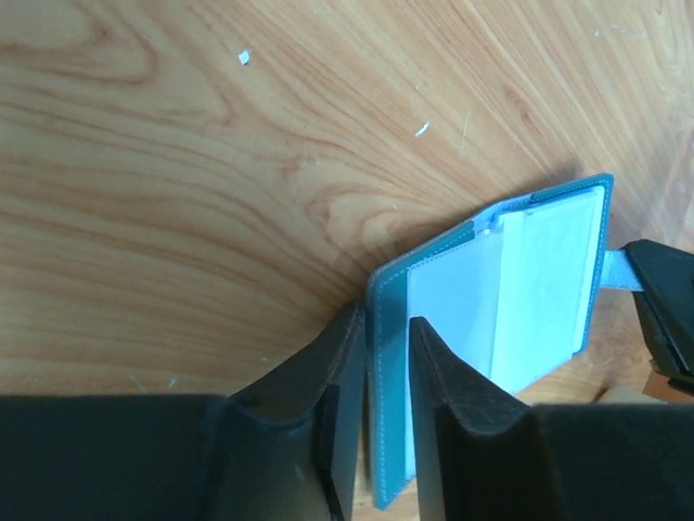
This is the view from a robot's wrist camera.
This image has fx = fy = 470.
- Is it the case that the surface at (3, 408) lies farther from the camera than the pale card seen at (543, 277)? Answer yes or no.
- no
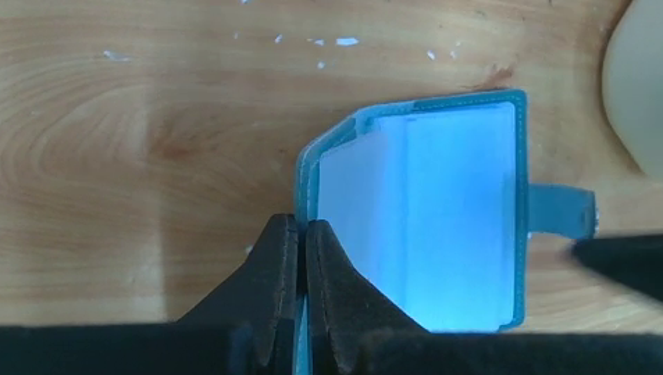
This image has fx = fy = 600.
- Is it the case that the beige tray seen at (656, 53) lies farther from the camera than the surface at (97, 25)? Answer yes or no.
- yes
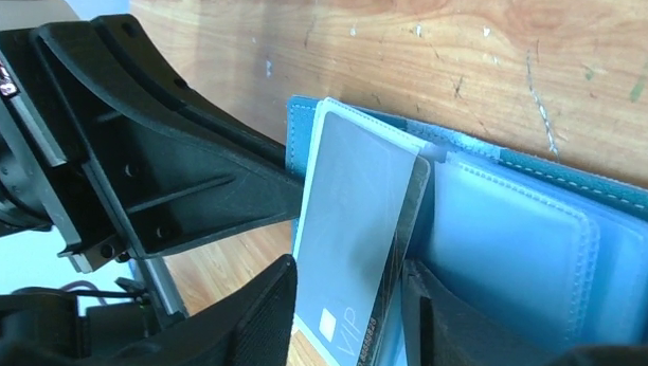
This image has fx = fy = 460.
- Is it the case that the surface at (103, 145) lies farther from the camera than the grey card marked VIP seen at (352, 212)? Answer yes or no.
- yes
